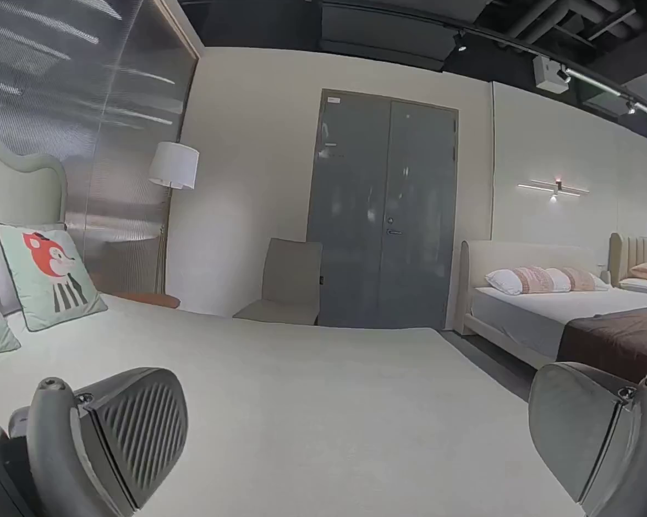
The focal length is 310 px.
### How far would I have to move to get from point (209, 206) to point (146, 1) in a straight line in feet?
6.2 feet.

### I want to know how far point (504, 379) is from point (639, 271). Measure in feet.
10.1 feet.

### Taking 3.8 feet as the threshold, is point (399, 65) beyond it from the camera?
Yep.

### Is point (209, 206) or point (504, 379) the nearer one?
Point (504, 379).

